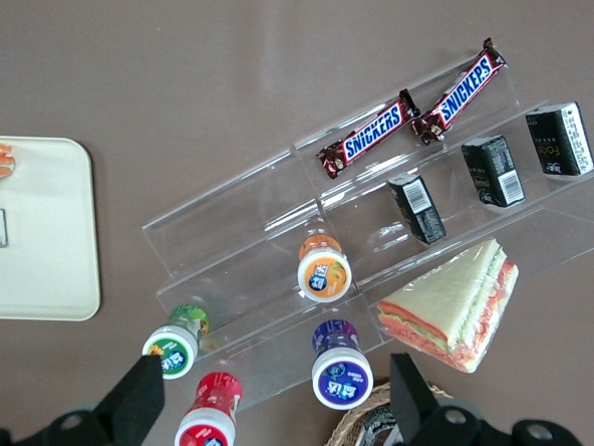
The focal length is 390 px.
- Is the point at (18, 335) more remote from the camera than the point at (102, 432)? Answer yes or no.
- yes
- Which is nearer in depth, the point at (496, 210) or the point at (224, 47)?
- the point at (496, 210)
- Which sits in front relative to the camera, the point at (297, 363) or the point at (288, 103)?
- the point at (297, 363)
